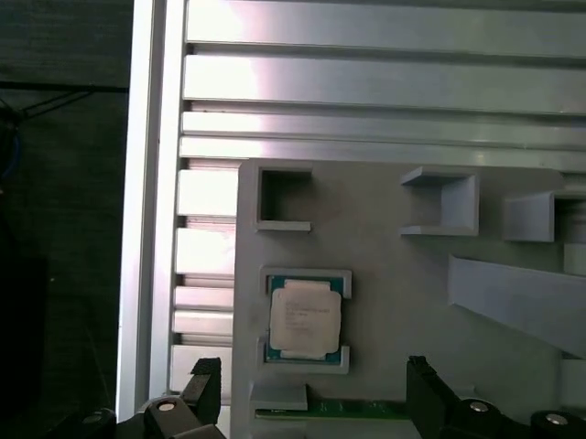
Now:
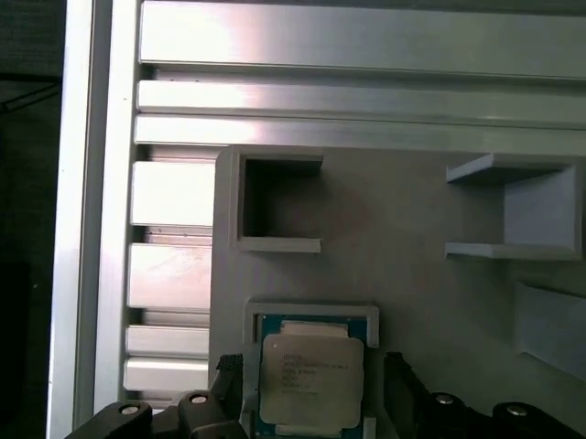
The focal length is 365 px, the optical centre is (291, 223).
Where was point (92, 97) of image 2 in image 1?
[149, 124]
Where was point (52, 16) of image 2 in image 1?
[68, 28]
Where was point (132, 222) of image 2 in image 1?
[178, 213]
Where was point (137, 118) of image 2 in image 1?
[181, 139]
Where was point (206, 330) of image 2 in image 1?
[231, 288]
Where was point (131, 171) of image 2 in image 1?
[177, 177]
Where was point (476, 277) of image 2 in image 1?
[421, 251]
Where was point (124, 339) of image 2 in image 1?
[173, 297]
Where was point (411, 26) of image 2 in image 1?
[377, 73]
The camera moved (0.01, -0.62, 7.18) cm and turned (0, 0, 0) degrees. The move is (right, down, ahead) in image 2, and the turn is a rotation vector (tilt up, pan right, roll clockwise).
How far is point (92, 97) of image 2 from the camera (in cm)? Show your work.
In image 1: (149, 124)
Lens distortion: small
Without the rotation = (149, 124) rotated by (0, 0, 0) degrees = (149, 124)
Parallax in x = 149 - 92 = 57 px
Pixels from centre = 149 - 291 = -142 px
Depth = (focal length * move right - pixels from centre * move ahead) / parallax = (365 * 0.01 - (-142) * 7.18) / 57 = (3.65 - (-1019.56)) / 57 = 1023.21 / 57 = 18.0 cm
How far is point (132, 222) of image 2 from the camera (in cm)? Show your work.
In image 1: (178, 213)
Lens distortion: small
Without the rotation = (178, 213) rotated by (0, 0, 0) degrees = (178, 213)
Parallax in x = 178 - 132 = 46 px
Pixels from centre = 178 - 291 = -113 px
Depth = (focal length * move right - pixels from centre * move ahead) / parallax = (365 * 0.01 - (-113) * 7.18) / 46 = (3.65 - (-811.34)) / 46 = 814.99 / 46 = 17.7 cm
